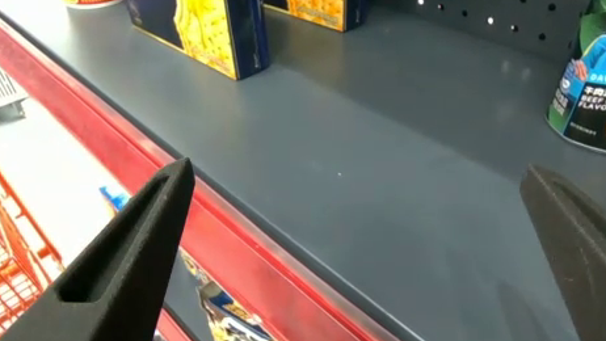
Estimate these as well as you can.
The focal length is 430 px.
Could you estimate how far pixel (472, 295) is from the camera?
175 mm.
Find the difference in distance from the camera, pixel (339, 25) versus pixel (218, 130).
106 mm.
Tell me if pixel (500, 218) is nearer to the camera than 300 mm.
Yes.
